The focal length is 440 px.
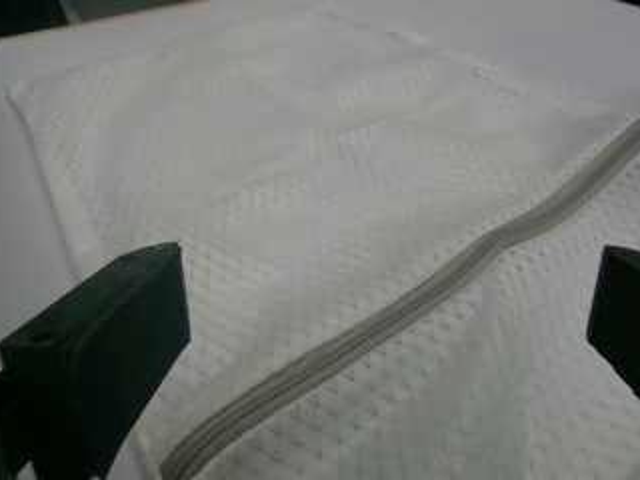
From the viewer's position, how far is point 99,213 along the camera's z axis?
0.701ft

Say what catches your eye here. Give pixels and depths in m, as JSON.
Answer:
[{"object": "zipper", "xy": [403, 309], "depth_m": 0.164}]

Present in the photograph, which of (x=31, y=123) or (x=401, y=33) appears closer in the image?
(x=31, y=123)

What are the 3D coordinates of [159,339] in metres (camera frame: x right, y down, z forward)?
(-0.030, 0.018, 0.082)

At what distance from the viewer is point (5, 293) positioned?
182 mm

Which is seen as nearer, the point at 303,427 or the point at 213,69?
the point at 303,427

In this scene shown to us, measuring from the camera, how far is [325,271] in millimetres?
180

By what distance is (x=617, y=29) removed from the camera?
352 mm

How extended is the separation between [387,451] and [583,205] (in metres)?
0.15

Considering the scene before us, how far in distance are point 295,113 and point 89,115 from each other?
129 mm

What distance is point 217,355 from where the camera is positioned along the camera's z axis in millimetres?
157

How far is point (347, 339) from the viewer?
0.509 feet

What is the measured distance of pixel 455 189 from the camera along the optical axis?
21.1cm

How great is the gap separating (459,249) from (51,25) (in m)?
1.61

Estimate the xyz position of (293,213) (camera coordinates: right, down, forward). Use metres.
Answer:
(-0.012, -0.013, 0.208)

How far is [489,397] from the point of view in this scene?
0.462 ft

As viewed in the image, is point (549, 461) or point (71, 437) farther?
point (549, 461)

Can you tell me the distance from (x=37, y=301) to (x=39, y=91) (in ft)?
0.63
